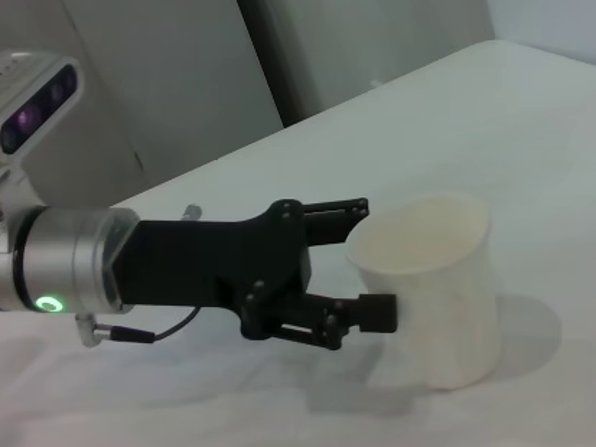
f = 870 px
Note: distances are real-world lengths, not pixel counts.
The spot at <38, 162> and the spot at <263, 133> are 1.9 ft apart.
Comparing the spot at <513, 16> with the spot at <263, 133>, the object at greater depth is the spot at <263, 133>.
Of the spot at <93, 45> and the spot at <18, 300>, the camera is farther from the spot at <93, 45>.
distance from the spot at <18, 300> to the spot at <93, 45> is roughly 5.8 ft
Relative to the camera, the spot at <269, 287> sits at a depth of 1.4 ft.
